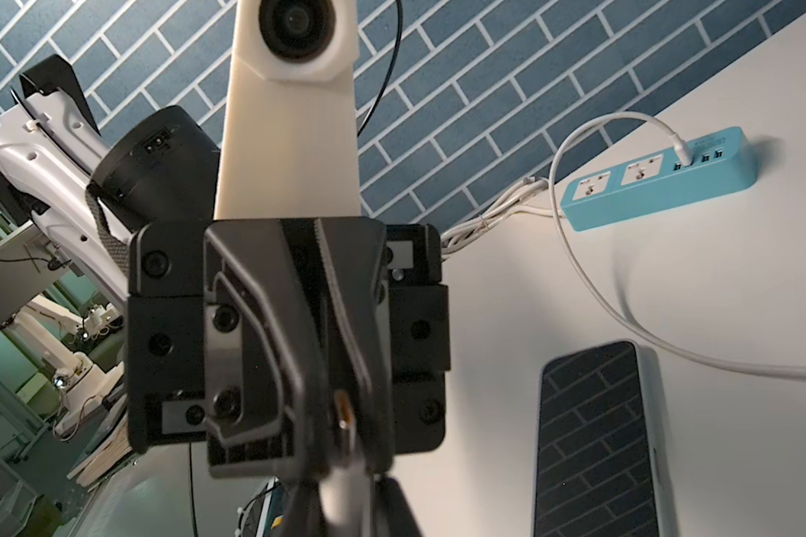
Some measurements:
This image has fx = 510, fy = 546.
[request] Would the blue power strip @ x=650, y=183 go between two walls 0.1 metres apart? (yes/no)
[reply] Yes.
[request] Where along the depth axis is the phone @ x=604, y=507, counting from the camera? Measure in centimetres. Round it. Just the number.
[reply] 28
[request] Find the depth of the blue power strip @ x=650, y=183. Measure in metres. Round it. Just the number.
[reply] 0.46
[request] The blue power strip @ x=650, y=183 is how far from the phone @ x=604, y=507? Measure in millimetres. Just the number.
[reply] 282
